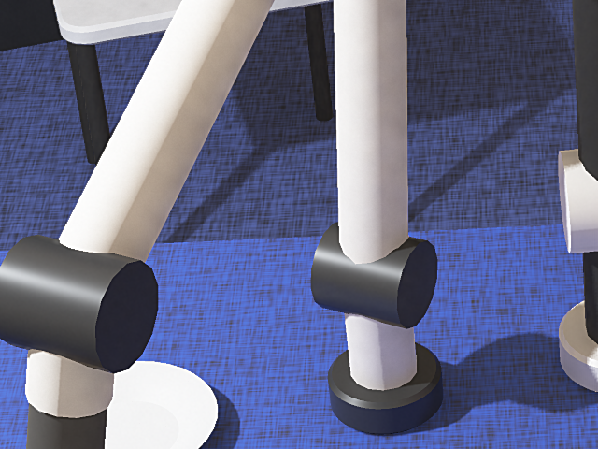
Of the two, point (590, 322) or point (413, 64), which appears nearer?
point (590, 322)

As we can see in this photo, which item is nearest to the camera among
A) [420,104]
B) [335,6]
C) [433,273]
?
[335,6]

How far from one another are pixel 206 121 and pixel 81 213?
11.5 centimetres

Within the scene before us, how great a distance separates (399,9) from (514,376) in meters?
0.39

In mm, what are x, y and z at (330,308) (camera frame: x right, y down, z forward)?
(27, 71, 2074)

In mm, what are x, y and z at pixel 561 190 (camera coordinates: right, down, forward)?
(224, -29, 2087)

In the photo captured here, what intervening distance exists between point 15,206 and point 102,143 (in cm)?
42.7

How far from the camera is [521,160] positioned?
12.608ft

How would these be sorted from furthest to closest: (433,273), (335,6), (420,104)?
(420,104), (433,273), (335,6)

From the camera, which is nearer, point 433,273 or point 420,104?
point 433,273

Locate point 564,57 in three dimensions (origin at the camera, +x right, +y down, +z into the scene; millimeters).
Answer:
(444, -279, 4089)

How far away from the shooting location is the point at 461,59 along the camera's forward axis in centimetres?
411.7

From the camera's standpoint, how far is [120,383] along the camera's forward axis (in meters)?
2.18

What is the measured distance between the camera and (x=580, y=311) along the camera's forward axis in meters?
2.16

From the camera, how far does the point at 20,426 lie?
216.4 centimetres

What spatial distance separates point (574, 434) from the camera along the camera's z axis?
208.0cm

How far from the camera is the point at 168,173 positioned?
1.64 meters

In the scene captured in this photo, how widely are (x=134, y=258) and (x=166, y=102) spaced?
0.12 meters

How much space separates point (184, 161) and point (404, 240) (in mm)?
422

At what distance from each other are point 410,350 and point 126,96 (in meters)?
2.09

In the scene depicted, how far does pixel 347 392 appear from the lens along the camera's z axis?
210.1cm

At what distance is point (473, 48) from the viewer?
414.3cm

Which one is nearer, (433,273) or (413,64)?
(433,273)
